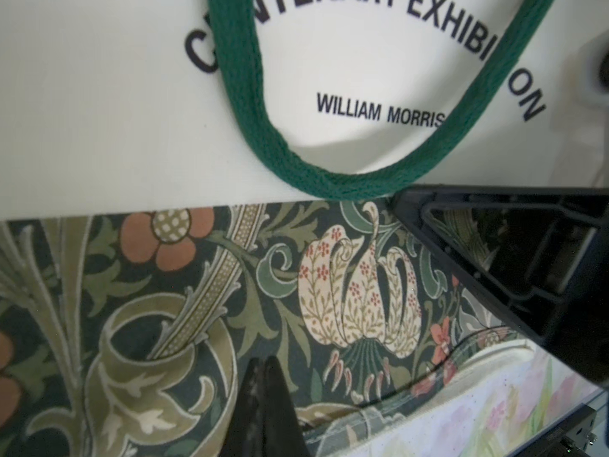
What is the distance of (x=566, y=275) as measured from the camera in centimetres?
14.0

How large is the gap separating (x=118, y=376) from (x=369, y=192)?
0.404ft

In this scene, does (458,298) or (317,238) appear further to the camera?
(458,298)

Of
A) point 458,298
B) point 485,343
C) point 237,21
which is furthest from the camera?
point 485,343

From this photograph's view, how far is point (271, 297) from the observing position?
0.13 metres

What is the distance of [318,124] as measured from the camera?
0.368 feet

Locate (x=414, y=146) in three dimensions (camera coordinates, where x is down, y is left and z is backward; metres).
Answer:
(-0.037, -0.052, -0.144)

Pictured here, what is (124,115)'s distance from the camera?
7.9 centimetres

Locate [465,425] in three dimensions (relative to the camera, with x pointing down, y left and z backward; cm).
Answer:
(16.3, -14.0, -28.7)

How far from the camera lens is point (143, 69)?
0.08m

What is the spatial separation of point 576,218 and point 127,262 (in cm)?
18.1

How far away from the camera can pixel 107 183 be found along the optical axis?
0.269ft

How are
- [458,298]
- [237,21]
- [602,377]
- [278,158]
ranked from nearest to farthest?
[237,21], [278,158], [602,377], [458,298]

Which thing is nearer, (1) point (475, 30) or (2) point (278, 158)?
(2) point (278, 158)

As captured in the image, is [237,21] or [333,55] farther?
[333,55]

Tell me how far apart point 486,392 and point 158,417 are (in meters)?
0.29

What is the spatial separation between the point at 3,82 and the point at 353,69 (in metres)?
0.11

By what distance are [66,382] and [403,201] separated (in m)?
0.15

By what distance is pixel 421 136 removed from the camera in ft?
0.47

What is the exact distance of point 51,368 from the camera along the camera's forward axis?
8.9 centimetres

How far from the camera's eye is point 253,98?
0.300 ft

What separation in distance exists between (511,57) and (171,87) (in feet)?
0.50

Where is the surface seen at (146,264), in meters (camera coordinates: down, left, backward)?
(0.012, 0.057, -0.096)
